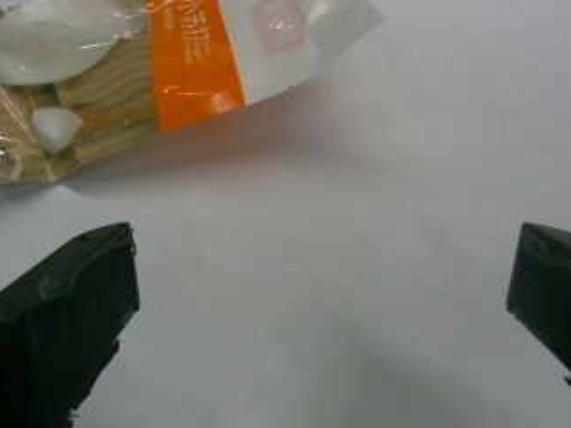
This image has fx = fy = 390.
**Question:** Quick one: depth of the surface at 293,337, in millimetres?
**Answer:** 141 millimetres from the camera.

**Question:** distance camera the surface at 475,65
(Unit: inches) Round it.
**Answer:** The camera is 9 inches from the surface at 475,65.

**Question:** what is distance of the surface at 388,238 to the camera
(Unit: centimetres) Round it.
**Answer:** Its depth is about 16 centimetres.

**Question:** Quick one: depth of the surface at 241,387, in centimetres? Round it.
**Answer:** Depth: 13 centimetres.

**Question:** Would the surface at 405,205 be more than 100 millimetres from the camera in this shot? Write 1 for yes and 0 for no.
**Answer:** 1

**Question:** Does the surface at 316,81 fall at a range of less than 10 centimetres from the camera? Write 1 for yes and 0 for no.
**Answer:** 0

